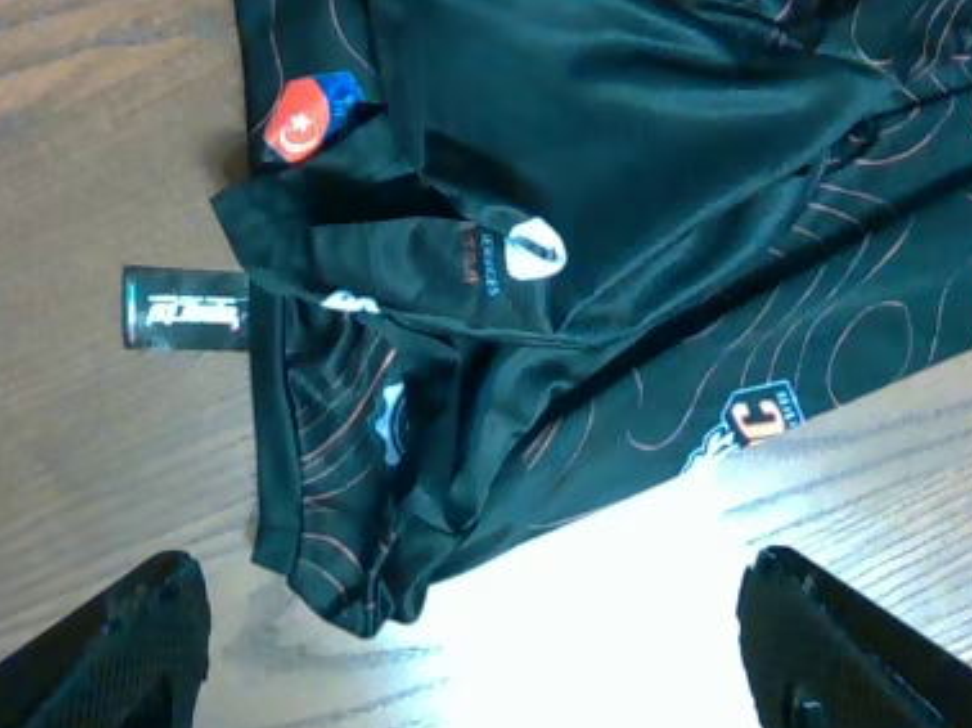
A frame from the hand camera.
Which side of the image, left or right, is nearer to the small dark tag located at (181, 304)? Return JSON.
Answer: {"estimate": "left"}
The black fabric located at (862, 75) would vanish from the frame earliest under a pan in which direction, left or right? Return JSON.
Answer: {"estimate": "left"}
